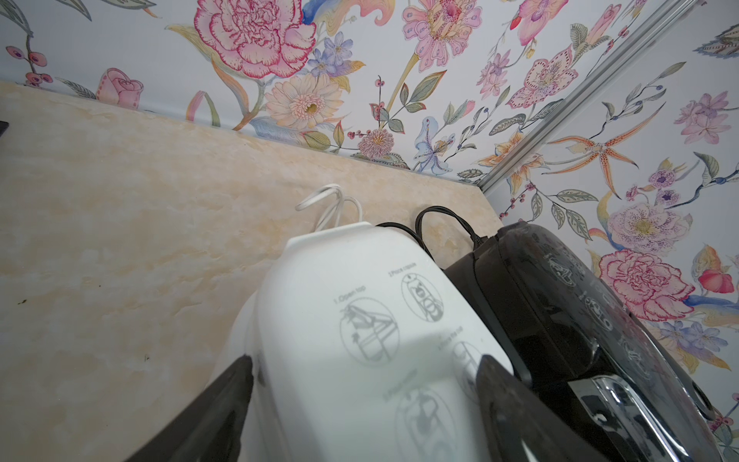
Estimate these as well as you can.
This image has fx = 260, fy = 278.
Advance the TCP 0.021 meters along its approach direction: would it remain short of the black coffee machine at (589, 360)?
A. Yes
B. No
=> A
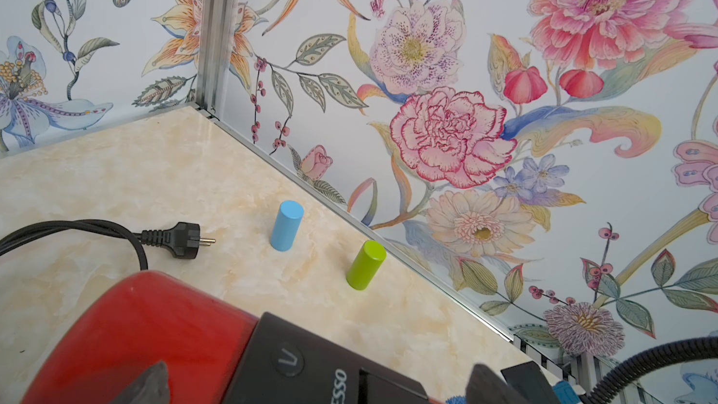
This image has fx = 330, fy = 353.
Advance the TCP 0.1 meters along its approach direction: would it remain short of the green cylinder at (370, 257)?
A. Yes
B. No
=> A
